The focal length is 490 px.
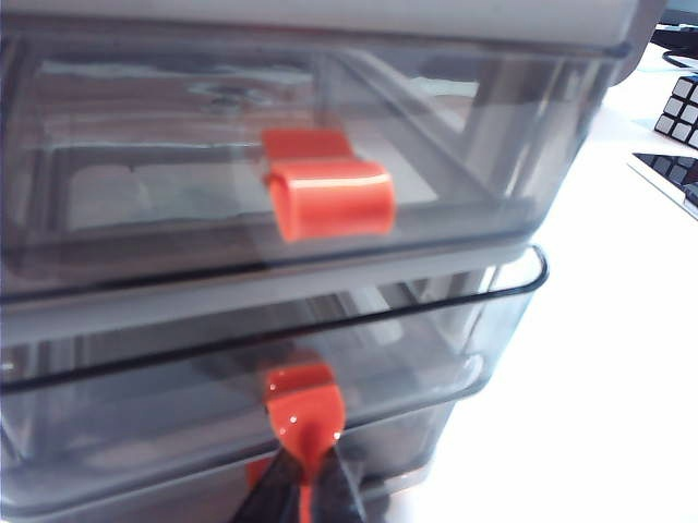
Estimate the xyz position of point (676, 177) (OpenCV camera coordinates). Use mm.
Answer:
(263, -71, 411)

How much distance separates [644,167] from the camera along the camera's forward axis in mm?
426

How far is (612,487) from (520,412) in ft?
0.133

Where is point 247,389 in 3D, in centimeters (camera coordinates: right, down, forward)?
(-2.3, 2.6, 10.2)

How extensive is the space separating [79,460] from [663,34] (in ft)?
3.565

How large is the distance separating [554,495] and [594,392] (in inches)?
2.39

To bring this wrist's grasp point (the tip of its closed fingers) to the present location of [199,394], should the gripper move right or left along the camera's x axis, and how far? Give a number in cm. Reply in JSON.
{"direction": "left", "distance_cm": 2.2}

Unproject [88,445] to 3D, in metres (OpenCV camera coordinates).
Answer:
(-0.053, 0.036, 0.099)

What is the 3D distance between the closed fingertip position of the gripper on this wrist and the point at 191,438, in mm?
27

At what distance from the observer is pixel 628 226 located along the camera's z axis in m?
0.353

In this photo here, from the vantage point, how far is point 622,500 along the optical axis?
0.593 feet

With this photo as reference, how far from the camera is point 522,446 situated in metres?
0.193

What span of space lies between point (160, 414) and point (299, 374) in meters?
0.028

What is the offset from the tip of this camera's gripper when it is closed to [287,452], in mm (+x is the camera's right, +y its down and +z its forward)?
(-4, -4, -5)

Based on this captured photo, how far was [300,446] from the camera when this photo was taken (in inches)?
3.49

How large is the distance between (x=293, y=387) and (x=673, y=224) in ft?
1.196

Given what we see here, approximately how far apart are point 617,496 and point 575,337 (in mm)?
84

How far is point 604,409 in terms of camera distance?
0.704ft

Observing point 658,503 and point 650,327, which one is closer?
point 658,503

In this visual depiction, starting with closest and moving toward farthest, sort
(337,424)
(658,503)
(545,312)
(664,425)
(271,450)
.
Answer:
(337,424) < (271,450) < (658,503) < (664,425) < (545,312)

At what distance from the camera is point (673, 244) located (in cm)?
34.1

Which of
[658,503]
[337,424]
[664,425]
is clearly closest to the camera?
[337,424]

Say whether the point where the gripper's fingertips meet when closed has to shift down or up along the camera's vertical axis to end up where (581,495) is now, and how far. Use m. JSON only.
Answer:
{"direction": "down", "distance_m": 0.046}

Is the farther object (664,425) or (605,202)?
(605,202)

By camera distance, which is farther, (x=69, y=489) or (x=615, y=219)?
(x=615, y=219)

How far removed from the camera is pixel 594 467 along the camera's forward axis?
190mm

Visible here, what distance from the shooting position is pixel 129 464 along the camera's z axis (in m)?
0.103
